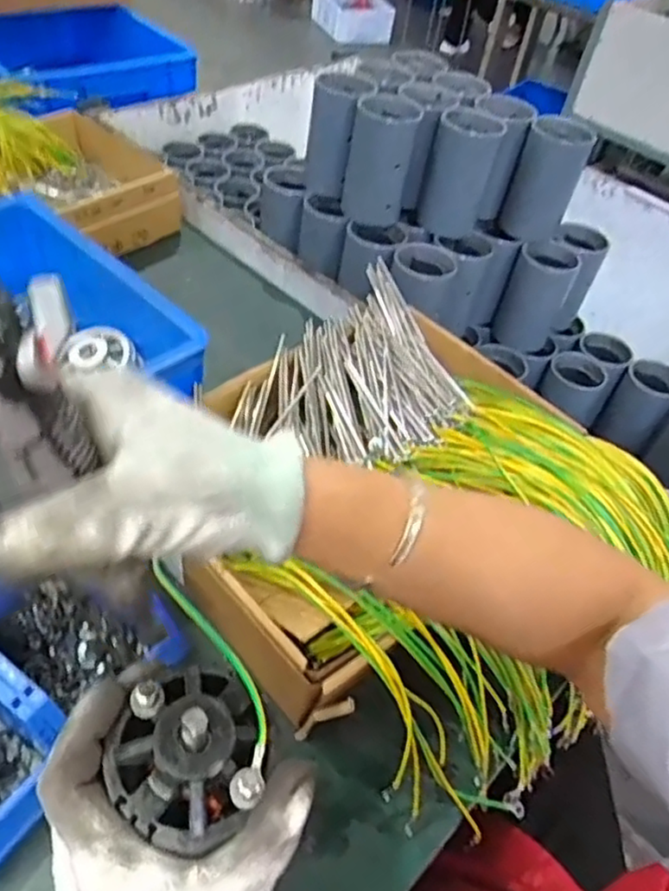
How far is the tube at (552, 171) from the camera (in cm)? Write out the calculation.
Edges: (570, 118), (517, 240)
Actual size ≈ 16.2 cm
Size in the image = √((570 − 517)² + (240 − 118)²) = 133 px
Focal length ≈ 660 px
Depth = focal length × actual size ÷ size in the image = 660 × 16.2 ÷ 133 = 80.4 cm
